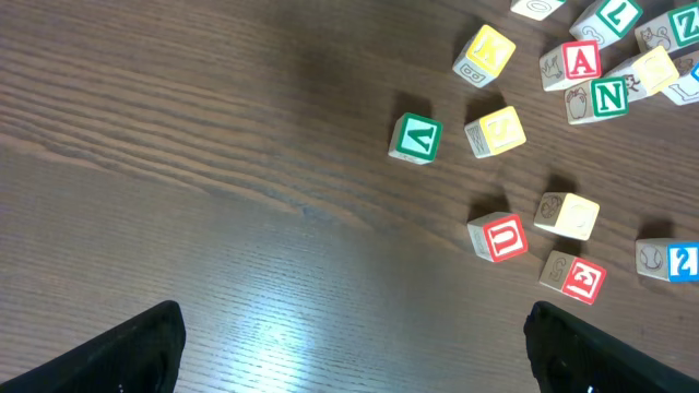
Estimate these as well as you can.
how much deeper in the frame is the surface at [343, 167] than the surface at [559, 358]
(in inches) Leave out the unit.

8.3

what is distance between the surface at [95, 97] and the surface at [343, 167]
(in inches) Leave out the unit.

7.9

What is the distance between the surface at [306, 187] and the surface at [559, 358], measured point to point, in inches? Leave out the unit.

9.1

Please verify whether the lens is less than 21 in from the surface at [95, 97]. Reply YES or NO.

YES.

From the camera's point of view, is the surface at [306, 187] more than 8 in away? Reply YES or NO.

YES.

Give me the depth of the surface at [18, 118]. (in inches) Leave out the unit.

10.7

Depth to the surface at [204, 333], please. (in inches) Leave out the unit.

11.1

